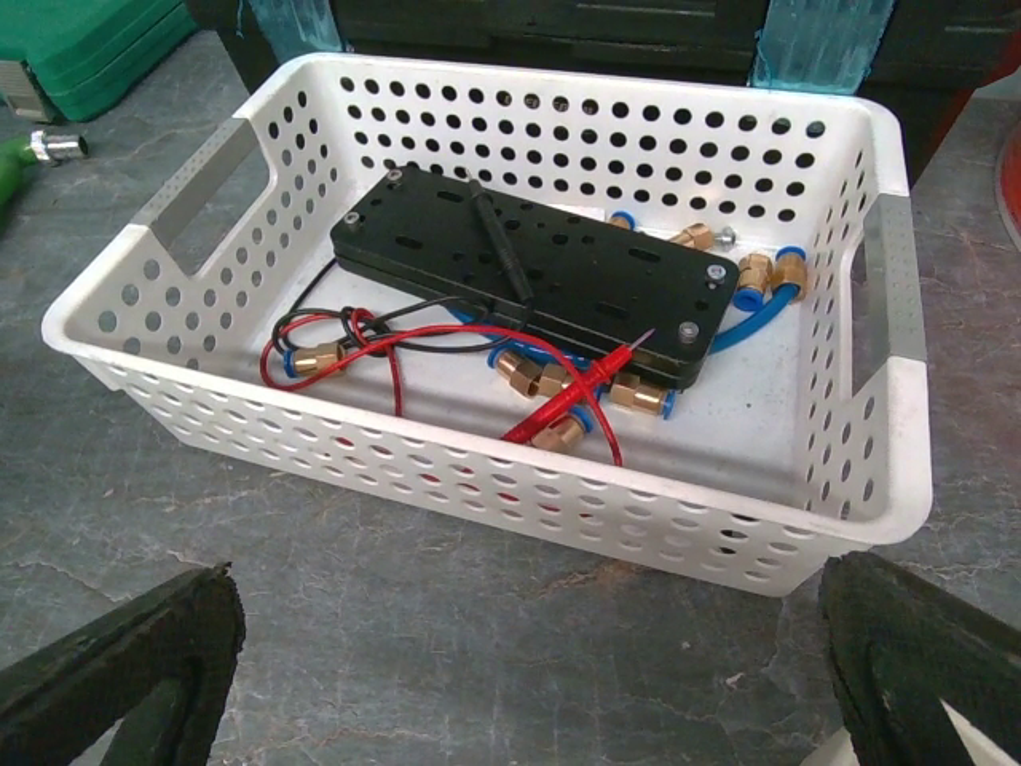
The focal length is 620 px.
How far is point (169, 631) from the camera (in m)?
0.079
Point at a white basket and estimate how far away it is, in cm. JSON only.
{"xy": [777, 469], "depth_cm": 25.6}
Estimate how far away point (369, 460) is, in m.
0.223
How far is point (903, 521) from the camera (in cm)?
15.9
